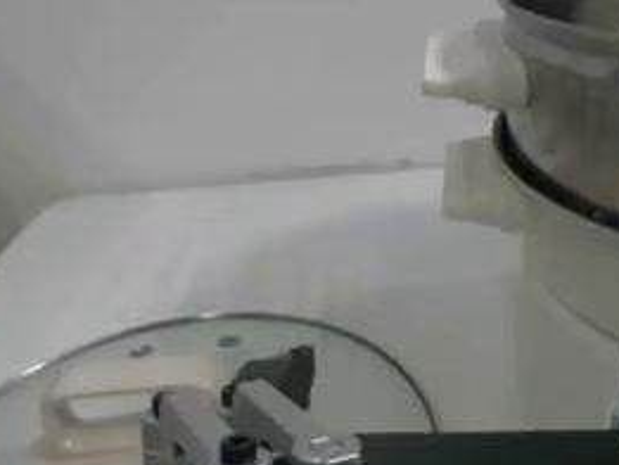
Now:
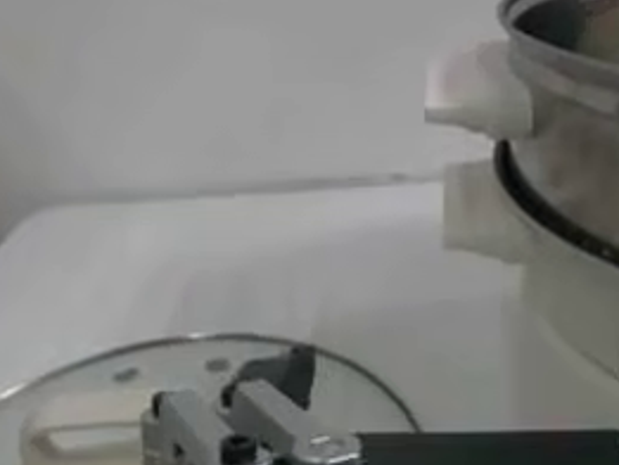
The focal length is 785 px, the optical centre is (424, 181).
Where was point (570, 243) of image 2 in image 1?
[564, 207]
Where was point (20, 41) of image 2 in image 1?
[34, 36]
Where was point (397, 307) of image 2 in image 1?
[404, 286]
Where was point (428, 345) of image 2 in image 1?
[434, 321]
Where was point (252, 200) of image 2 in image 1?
[262, 188]
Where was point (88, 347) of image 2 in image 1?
[105, 329]
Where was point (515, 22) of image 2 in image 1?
out of view
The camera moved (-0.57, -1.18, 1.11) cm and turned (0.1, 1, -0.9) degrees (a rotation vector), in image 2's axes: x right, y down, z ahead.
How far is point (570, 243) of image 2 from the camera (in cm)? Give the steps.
Match in image 1: (564, 207)
Lens distortion: small
Without the rotation = (564, 207) rotated by (-0.1, -1, 0.9) degrees = (549, 210)
Shift in y = 210 - 243 = -33 px
Pixels from centre = 210 - 181 = 29 px
Depth = (focal length * move down - pixels from centre * move ahead) / shift = (785 * (-1.18) - 29 * 1.11) / (-33) = (-926.3 - 32.19) / (-33) = -958.49 / (-33) = 29.0 cm
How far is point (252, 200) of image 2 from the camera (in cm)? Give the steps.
Match in image 1: (262, 188)
Lens distortion: small
Without the rotation = (262, 188) rotated by (-0.1, -1, 0.9) degrees = (248, 187)
Shift in y = 187 - 200 = -13 px
Pixels from centre = 187 - 181 = 6 px
Depth = (focal length * move down - pixels from centre * move ahead) / shift = (785 * (-1.18) - 6 * 1.11) / (-13) = (-926.3 - 6.66) / (-13) = -932.96 / (-13) = 71.8 cm
